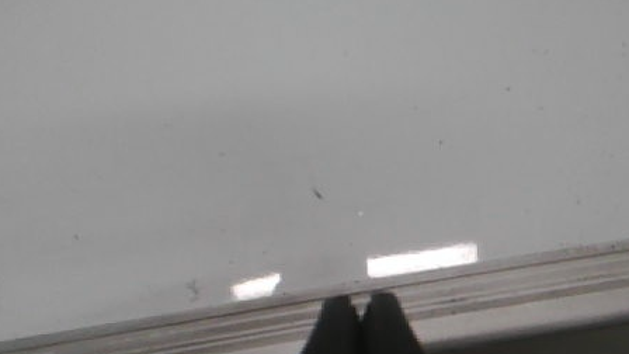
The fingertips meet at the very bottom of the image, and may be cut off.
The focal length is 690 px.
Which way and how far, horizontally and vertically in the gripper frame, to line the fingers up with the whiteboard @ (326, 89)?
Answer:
0.8 centimeters to the left, 2.1 centimeters up.
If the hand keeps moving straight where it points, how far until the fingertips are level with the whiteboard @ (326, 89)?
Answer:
Approximately 8.9 centimeters.
